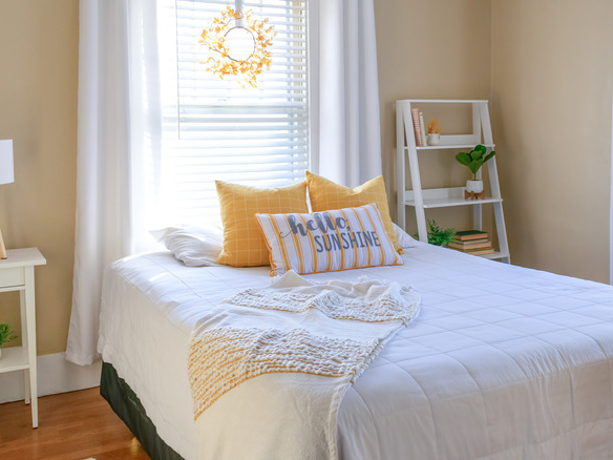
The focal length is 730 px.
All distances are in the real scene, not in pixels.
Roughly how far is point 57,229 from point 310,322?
1.79 m

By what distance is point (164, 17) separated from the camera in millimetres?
3690

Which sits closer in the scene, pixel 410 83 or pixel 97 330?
pixel 97 330

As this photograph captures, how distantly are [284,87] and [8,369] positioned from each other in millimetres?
2000

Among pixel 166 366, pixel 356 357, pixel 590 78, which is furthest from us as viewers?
pixel 590 78

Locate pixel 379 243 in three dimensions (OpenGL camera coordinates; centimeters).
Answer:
(33, -6, -324)

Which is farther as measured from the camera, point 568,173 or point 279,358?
point 568,173

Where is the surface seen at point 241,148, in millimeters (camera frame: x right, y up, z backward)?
(-349, 440, -3940)

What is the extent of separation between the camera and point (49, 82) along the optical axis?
345 cm

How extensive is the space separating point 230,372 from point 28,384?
1920 mm

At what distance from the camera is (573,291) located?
2.61 meters

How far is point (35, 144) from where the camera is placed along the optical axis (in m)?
3.44

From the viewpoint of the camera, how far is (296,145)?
13.4ft

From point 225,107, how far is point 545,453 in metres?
2.56

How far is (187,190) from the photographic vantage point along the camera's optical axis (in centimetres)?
380

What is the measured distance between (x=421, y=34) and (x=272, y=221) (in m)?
1.87

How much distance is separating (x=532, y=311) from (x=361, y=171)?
196 centimetres

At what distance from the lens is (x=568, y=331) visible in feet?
6.90

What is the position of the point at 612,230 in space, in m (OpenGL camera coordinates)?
(1.57, 0.00, -3.68)

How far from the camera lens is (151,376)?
8.59 ft

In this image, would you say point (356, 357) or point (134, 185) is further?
point (134, 185)

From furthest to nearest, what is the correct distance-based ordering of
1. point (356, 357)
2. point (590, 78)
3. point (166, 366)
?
point (590, 78)
point (166, 366)
point (356, 357)

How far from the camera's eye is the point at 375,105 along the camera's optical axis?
410 centimetres
